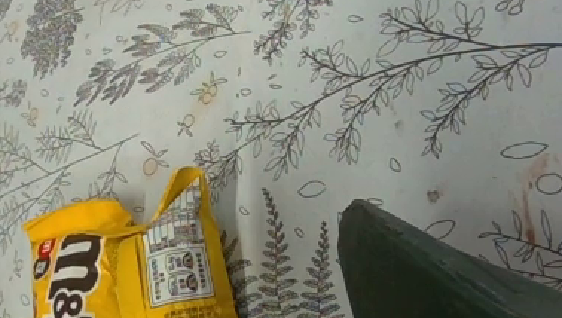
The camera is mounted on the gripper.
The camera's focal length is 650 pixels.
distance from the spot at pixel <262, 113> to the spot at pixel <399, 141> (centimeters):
5.6
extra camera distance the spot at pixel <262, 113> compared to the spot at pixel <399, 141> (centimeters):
3.4
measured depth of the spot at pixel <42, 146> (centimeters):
32.8
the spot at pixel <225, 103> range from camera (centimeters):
25.6
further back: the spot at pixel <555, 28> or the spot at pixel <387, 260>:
spot at pixel <555, 28>
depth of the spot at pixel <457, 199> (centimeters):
19.5
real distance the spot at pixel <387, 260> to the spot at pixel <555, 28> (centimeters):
10.1
